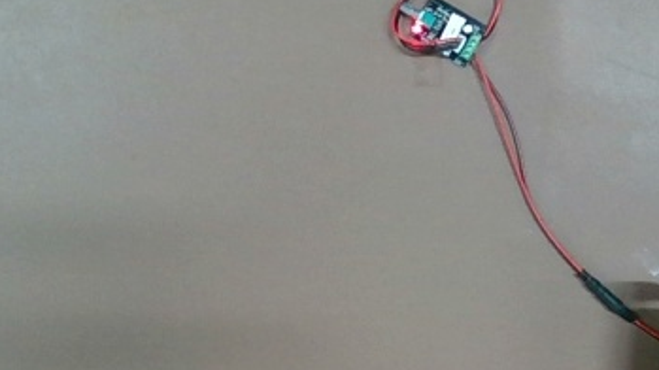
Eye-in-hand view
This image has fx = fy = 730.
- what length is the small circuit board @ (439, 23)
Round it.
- 5 centimetres
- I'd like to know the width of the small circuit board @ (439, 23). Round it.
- 4 centimetres
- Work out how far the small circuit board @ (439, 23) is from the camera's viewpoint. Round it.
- 55 centimetres
